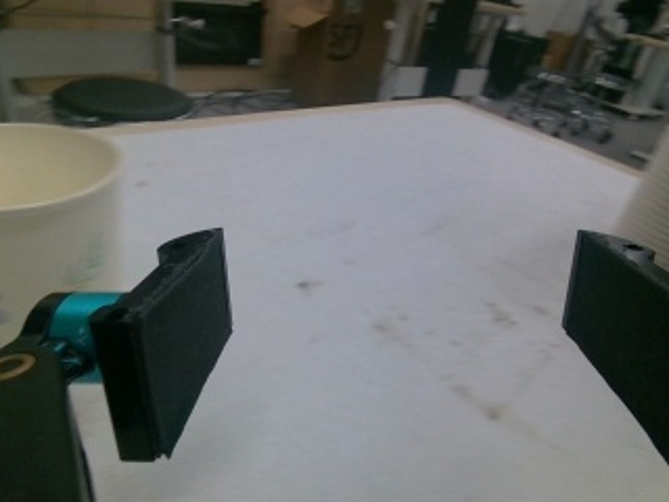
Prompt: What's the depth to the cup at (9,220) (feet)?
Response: 0.5 ft

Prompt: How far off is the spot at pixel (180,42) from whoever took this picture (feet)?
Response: 7.7 ft

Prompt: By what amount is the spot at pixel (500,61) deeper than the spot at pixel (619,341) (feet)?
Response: 10.9 ft

